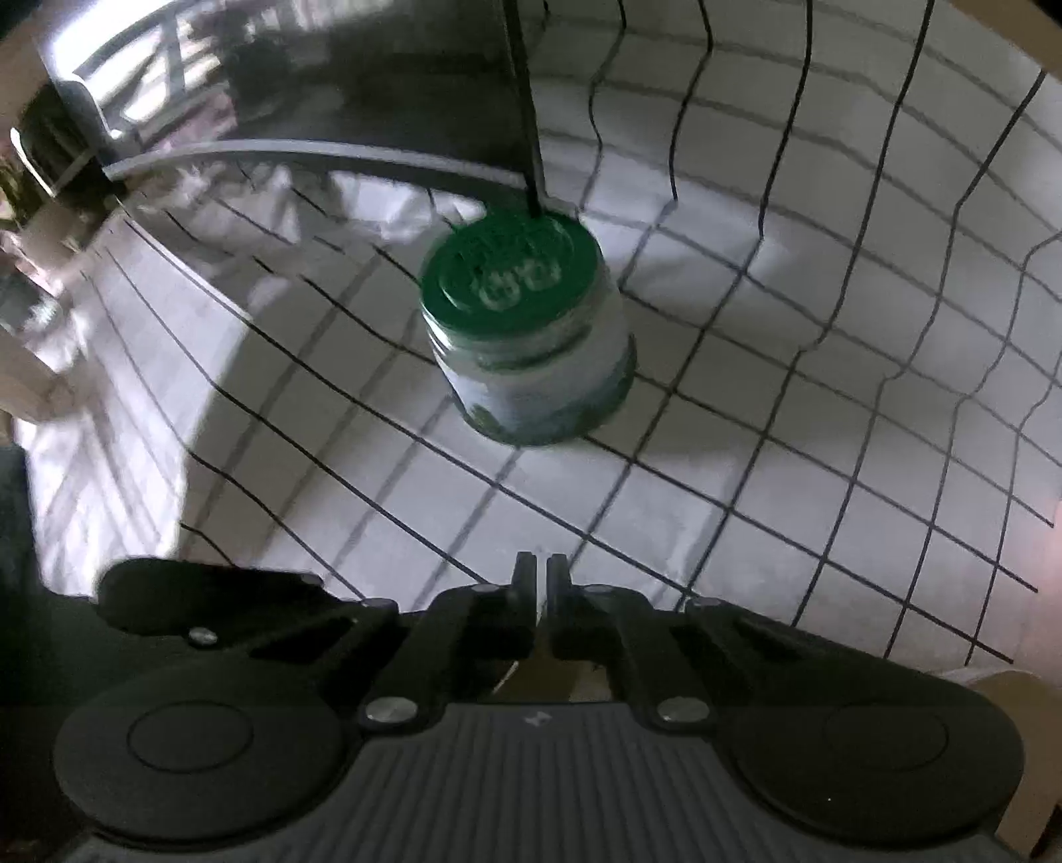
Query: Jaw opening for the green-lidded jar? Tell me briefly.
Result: 7.0 centimetres
